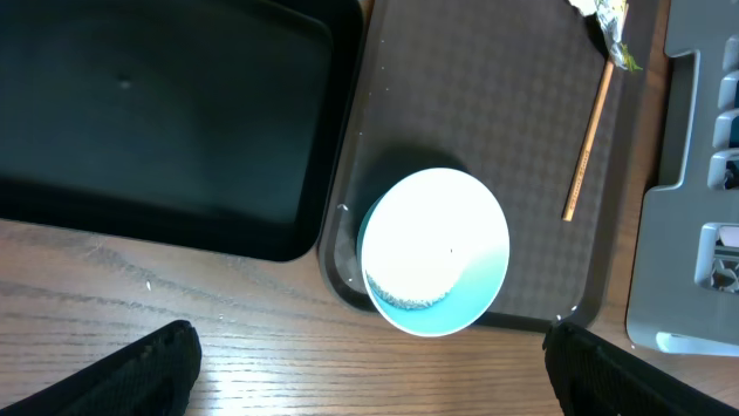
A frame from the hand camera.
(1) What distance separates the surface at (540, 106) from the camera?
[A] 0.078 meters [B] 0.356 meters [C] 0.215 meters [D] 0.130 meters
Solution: B
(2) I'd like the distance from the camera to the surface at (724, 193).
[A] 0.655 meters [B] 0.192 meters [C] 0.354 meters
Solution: C
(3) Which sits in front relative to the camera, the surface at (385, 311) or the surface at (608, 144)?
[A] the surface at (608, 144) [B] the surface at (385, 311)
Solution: B
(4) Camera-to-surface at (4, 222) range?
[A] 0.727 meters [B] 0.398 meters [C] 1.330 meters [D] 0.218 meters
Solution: D
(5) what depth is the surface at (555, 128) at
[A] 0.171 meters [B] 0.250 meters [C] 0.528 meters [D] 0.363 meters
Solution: D
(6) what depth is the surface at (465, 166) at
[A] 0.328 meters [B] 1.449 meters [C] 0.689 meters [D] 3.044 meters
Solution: A
